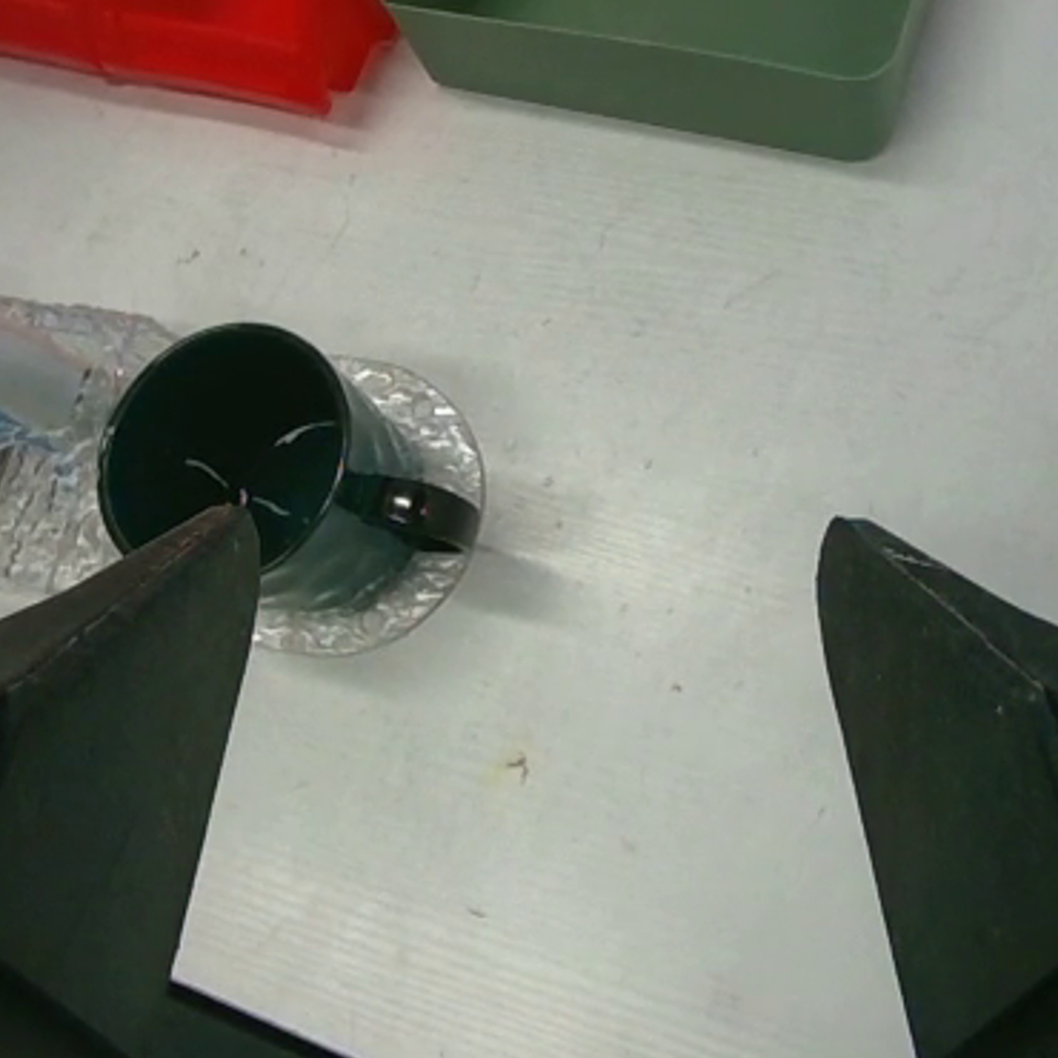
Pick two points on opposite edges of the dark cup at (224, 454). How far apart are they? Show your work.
Actual size: about 10.7 cm
Opposite edges: (142, 372), (364, 594)
Size in the image = sqrt((364 - 142)^2 + (594 - 372)^2) = 314 px
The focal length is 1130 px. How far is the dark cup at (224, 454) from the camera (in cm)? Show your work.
Depth = focal length * actual size / size in the image = 1130 * 10.7 / 314 = 38.5 cm
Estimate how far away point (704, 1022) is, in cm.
35.0
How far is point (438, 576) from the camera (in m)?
0.416
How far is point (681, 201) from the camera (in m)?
0.445
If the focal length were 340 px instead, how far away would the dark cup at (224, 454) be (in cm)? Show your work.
Depth = focal length * actual size / size in the image = 340 * 10.7 / 314 = 11.6 cm
